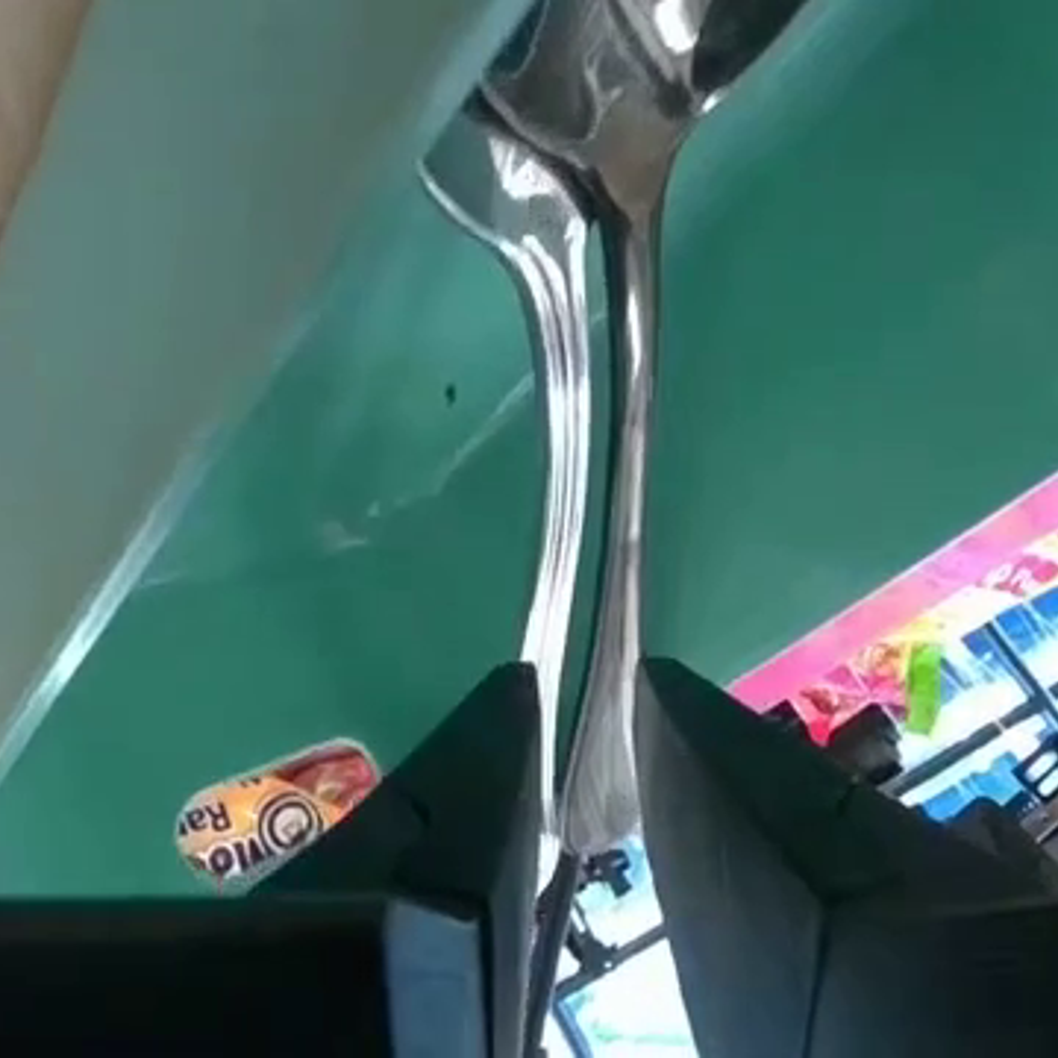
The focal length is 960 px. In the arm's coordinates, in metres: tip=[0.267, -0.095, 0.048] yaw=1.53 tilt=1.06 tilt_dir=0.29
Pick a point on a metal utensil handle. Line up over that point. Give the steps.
Metal utensil handle: pixel (577, 442)
Spot straight below the gripper: (536, 599)
Gap right in the image ≈ 0.011 m
Gap up in the image ≈ 0.016 m
Image right, in the arm's axes = (cos(yaw), sin(yaw)) = (cos(1.53), sin(1.53)) = (0.041, 0.999)
Image up, in the arm's axes = (-sin(yaw), cos(yaw)) = (-0.999, 0.041)
Move = gap right * image right + gap up * image up = 0.011 * (0.041, 0.999) + 0.016 * (-0.999, 0.041) = (-0.016, 0.012) m
New position = tip + move = (0.267, -0.095) + (-0.016, 0.012) = (0.251, -0.083) m
Length of the move = sqrt((-0.016)^2 + 0.012^2) = 0.02000 m
Lined up before the move (within 0.02 m)? 0.02000 >= 0.02, so no
